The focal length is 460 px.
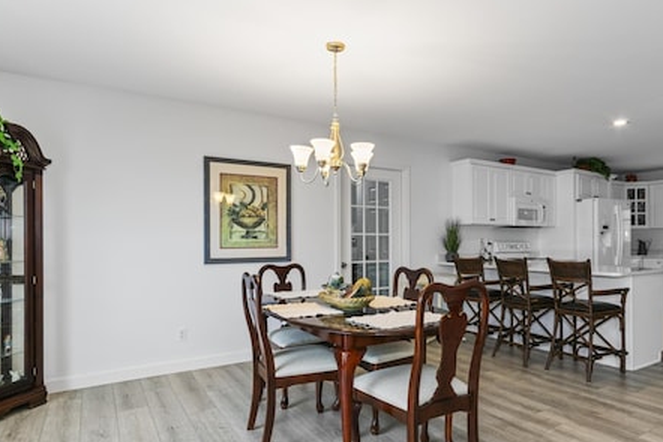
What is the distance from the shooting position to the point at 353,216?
5151 mm

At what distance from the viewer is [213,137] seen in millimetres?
4458

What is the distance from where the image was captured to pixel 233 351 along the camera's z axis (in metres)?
4.50

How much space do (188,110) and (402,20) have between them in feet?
7.99

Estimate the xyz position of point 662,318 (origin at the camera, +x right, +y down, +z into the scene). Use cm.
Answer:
(316, 93, 405)

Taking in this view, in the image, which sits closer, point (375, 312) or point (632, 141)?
point (375, 312)

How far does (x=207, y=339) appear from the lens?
14.4 ft

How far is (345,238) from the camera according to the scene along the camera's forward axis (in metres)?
5.08

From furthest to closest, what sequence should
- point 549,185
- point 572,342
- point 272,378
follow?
point 549,185 → point 572,342 → point 272,378

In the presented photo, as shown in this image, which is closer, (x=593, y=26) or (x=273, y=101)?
(x=593, y=26)

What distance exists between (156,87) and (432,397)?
324cm

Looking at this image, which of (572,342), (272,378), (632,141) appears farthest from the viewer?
(632,141)

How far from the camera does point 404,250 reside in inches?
213

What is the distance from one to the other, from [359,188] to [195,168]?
1751mm

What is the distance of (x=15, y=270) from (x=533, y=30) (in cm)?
374

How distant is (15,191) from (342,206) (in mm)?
2788

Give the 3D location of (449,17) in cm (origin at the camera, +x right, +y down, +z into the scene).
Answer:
(65, -112, 252)

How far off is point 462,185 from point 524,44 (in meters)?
3.06

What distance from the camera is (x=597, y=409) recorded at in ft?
9.68

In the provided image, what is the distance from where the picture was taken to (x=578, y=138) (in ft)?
17.5

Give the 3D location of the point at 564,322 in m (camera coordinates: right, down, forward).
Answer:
(2.36, 1.03, 4.40)

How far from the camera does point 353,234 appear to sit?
5.15 meters

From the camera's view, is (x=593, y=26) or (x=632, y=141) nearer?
(x=593, y=26)
